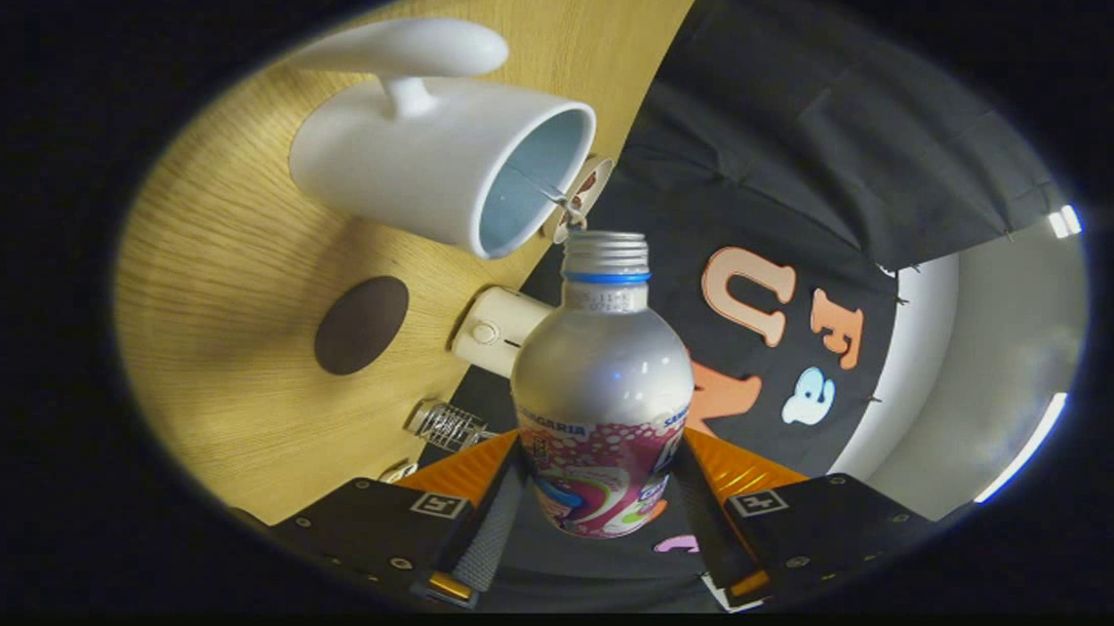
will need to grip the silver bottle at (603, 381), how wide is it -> 0.061 meters
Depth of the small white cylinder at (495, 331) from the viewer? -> 0.392 meters
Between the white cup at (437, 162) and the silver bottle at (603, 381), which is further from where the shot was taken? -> The silver bottle
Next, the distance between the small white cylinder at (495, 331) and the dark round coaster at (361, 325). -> 0.195 meters
